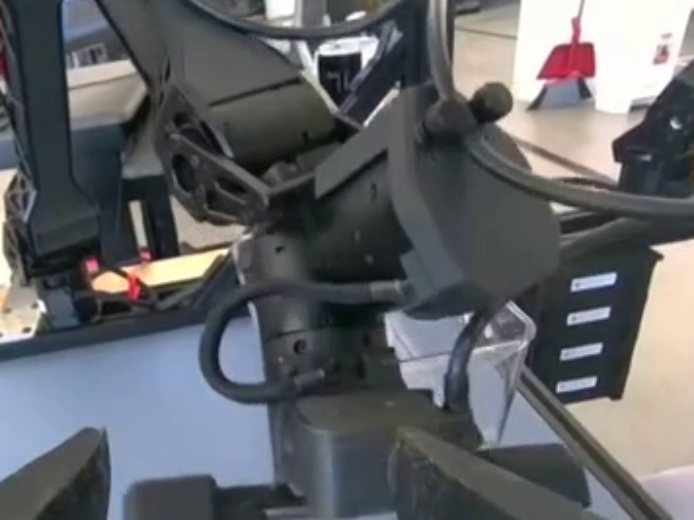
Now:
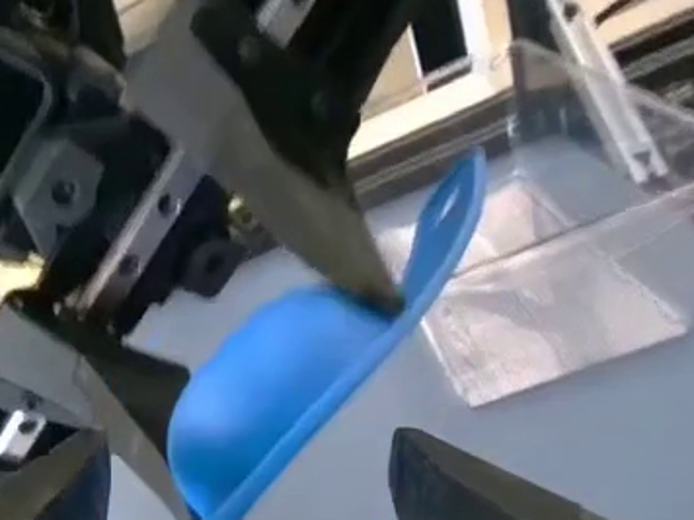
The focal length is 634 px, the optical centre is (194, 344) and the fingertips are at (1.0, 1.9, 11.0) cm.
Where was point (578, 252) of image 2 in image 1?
[418, 375]
